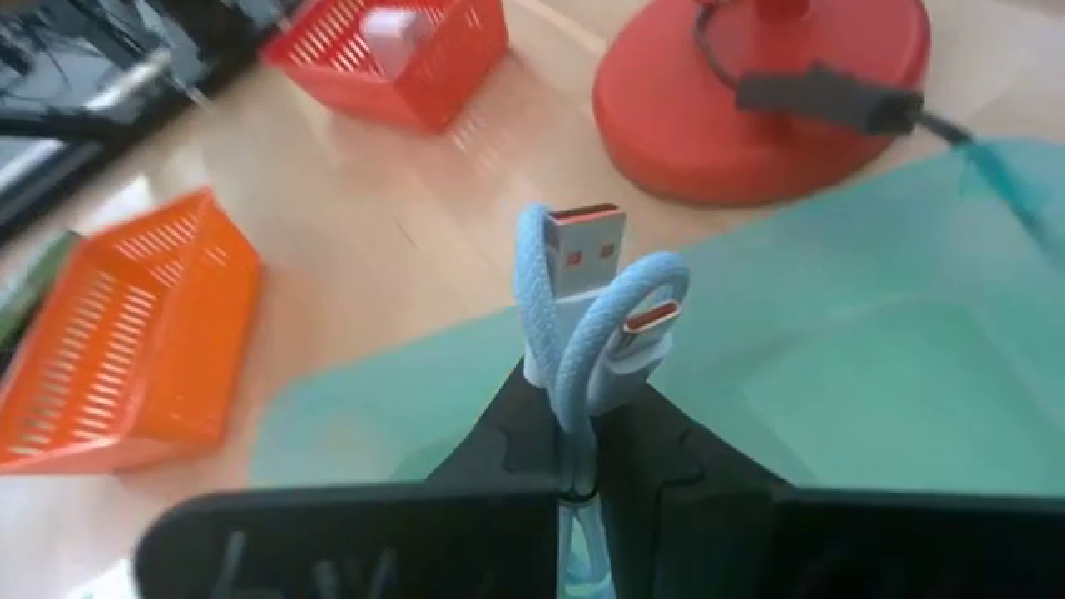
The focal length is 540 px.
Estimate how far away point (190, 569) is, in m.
0.035
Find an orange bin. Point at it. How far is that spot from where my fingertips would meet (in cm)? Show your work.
Where the fingertips would meet: at (583, 389), depth: about 10.9 cm
Orange bin: at (117, 396), depth: about 32.7 cm
Forward = object depth - fingertip depth = 32.7 - 10.9 = 21.8 cm
Right of the fingertips: about -26.2 cm
Down from the fingertips: about 4.2 cm
Total distance = sqrt(forward^2 + right^2 + down^2) = sqrt(21.8^2 + (-26.2)^2 + 4.2^2) = 34.3 cm
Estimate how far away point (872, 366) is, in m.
0.186
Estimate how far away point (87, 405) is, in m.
0.312
